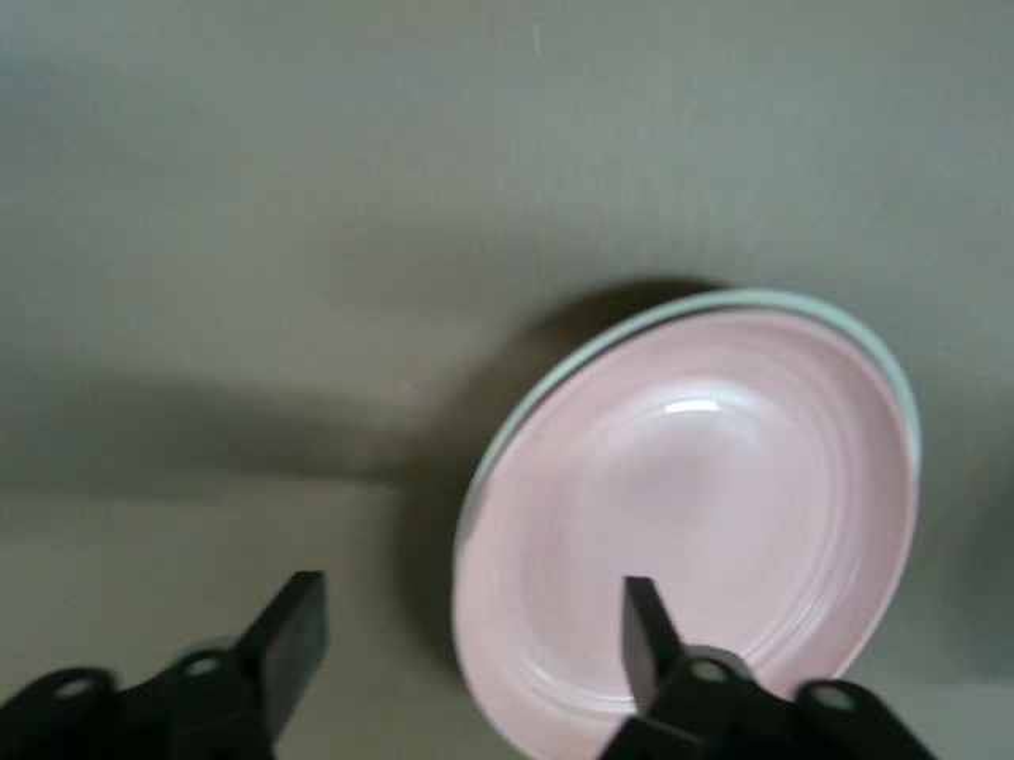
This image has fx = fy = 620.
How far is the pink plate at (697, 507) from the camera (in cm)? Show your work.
Real span ≈ 18.0 cm
Edges: (451, 586), (919, 441)
Apparent span = √((919 - 451)² + (586 - 441)²) = 490 px
Distance = focal length · real span / apparent span = 620 · 18.0 / 490 = 22.8 cm
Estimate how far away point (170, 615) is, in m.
0.22
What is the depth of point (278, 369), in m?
0.20
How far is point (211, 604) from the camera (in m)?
0.22
